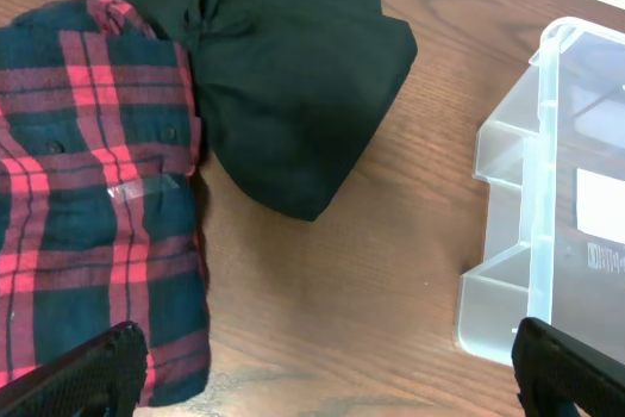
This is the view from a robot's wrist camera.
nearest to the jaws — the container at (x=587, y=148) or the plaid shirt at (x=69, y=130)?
plaid shirt
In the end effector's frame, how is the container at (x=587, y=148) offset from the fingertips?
28.9 cm to the right, 5.7 cm down, 33.1 cm forward
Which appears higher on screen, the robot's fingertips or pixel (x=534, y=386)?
the robot's fingertips
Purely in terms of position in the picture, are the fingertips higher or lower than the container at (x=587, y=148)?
lower
